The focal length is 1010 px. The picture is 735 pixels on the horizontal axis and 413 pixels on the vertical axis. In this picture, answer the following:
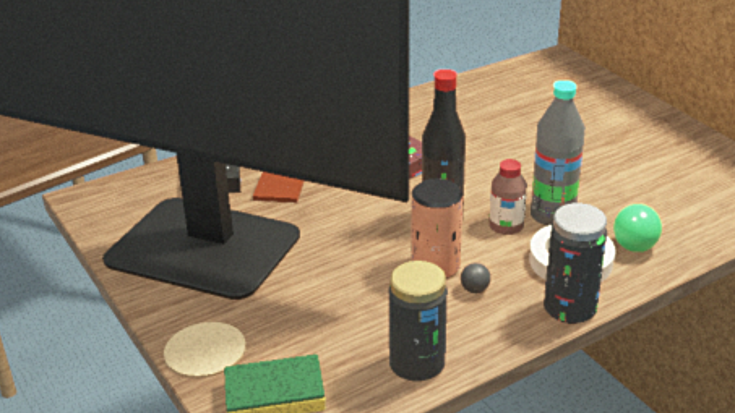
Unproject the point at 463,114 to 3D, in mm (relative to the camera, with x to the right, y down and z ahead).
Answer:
(162, -157, 1700)

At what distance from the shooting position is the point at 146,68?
4.147ft

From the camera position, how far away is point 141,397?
6.995 ft

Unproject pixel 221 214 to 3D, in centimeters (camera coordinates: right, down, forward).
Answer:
(-19.0, 1.0, 136.5)

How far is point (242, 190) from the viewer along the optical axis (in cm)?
151.8

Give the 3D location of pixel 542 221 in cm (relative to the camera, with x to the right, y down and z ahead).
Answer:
(25.0, 2.1, 142.3)

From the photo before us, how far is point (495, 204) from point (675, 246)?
0.855 feet

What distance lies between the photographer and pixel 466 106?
1723 mm

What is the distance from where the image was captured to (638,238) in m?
1.327

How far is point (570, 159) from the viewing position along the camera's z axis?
4.460ft

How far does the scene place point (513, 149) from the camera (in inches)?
62.98

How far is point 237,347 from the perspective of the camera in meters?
1.227

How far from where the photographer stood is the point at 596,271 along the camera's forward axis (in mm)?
1200
